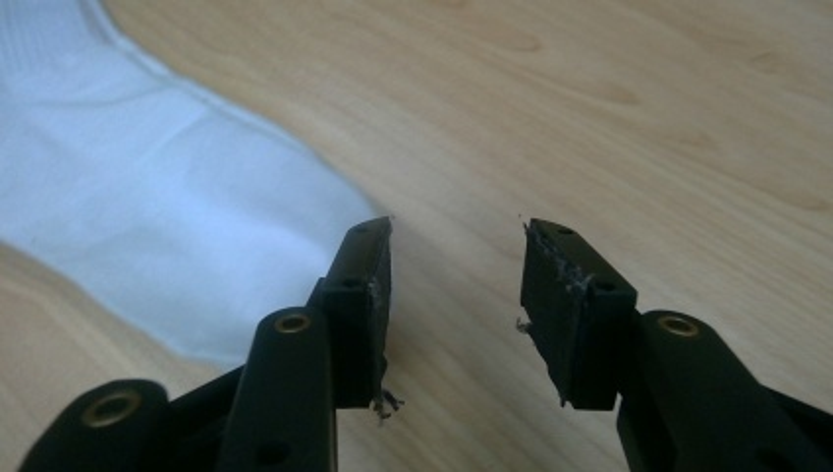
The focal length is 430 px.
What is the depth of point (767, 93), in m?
0.193
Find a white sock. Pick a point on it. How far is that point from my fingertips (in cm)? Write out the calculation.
Where the fingertips would meet: pixel (449, 260), depth ~ 11.2 cm
White sock: pixel (169, 201), depth ~ 16.1 cm
Forward = object depth - fingertip depth = 16.1 - 11.2 = 4.9 cm
Right of the fingertips ~ -10.2 cm
Down from the fingertips ~ -1.9 cm
Straight-line distance = sqrt(forward**2 + right**2 + down**2) = sqrt(4.9**2 + (-10.2)**2 + (-1.9)**2) = 11.5 cm
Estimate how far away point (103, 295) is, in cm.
14.9
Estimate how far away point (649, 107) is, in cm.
18.8
